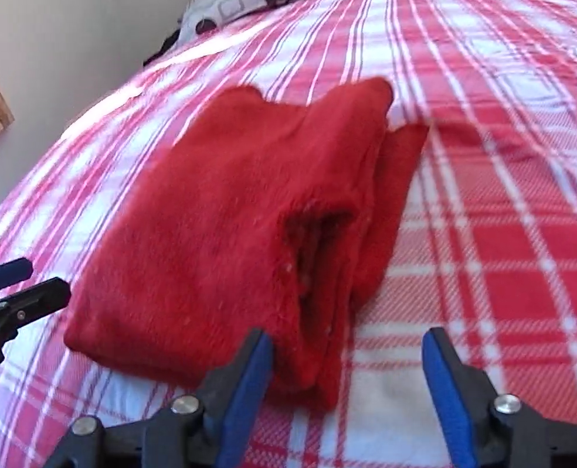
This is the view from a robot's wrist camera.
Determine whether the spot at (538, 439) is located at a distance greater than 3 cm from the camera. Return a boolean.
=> true
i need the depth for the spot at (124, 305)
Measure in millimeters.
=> Its depth is about 172 mm.
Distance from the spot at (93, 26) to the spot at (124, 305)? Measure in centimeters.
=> It's about 213.6 cm.
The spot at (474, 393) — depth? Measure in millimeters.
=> The camera is 71 mm from the spot at (474, 393).
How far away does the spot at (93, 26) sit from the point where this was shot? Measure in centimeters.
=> Maybe 157.3 cm.
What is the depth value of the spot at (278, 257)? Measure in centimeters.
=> Close to 14.1 cm.
